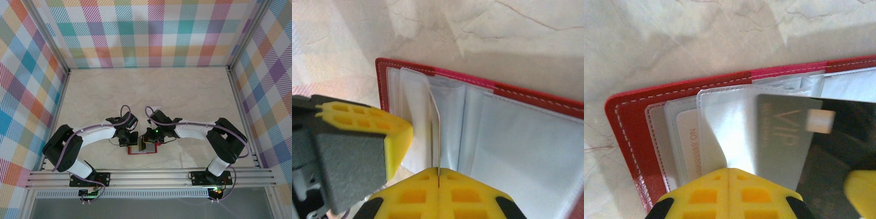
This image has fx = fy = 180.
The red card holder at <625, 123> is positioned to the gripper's left.
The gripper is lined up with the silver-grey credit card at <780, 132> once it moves 2.7 cm to the right and 2.1 cm up.
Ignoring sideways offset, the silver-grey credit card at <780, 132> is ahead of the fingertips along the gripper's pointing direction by 1.0 cm.
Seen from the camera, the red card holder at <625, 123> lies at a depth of 7.0 cm.
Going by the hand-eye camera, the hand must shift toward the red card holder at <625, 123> up.
